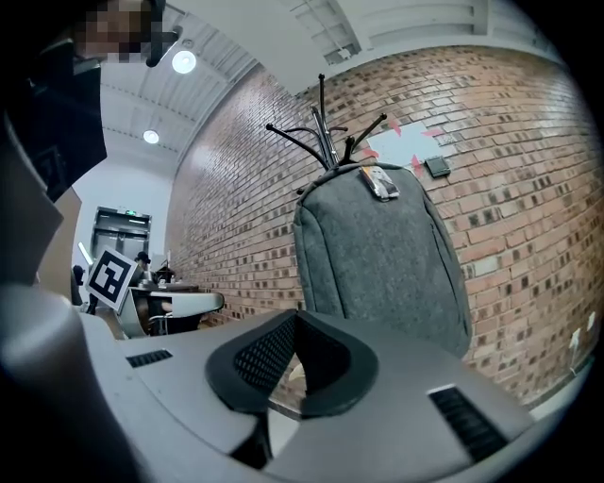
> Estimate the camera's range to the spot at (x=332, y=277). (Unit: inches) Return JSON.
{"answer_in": 6.6}
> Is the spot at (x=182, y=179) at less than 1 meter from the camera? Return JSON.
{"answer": false}
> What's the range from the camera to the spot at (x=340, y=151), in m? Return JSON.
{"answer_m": 0.655}
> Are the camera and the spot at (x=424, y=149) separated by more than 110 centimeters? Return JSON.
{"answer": false}
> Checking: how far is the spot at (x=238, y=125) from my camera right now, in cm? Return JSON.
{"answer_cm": 132.2}
